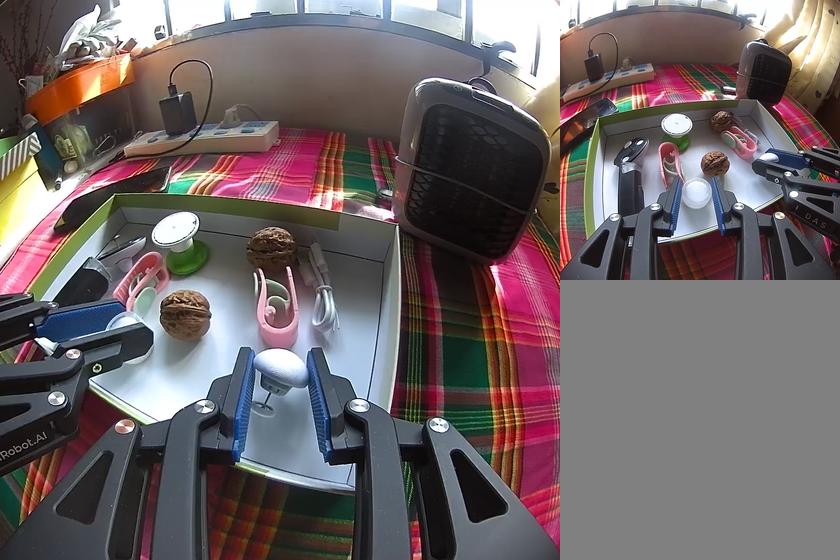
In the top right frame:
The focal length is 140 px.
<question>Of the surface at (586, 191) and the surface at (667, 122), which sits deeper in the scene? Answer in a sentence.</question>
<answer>The surface at (667, 122), it's more distant.</answer>
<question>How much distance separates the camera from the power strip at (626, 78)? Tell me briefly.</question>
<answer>Maybe 262 mm.</answer>
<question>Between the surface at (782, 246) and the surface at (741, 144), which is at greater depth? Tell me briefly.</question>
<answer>Farther: the surface at (741, 144)</answer>
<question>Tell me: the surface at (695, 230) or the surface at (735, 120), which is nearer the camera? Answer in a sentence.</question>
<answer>It's the surface at (695, 230).</answer>
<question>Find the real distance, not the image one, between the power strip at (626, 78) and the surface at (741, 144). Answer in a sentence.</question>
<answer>It's about 287 mm.</answer>
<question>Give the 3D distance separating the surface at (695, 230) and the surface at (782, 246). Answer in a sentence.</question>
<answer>That's roughly 86 mm.</answer>
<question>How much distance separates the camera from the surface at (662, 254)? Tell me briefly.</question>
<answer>Maybe 86 mm.</answer>
